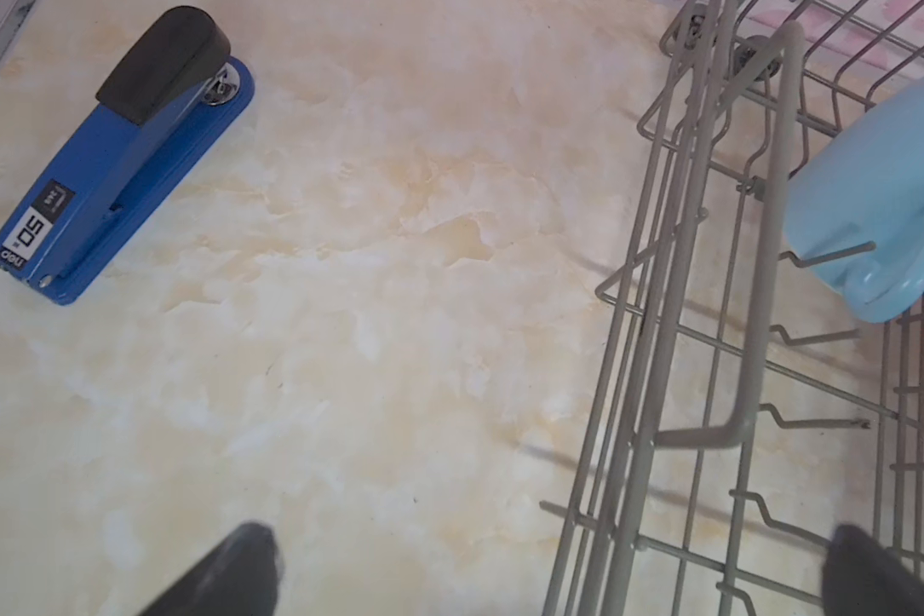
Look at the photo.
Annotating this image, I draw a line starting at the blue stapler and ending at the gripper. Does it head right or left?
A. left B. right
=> B
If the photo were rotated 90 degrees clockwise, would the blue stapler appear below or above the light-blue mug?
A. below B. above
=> B
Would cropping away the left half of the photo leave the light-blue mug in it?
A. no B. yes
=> B
